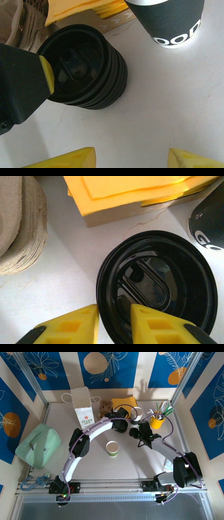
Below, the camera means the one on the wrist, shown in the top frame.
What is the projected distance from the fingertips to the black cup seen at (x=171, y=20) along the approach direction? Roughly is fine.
The black cup seen at (x=171, y=20) is 0.09 meters ahead.
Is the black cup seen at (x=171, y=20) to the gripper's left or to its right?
Right.
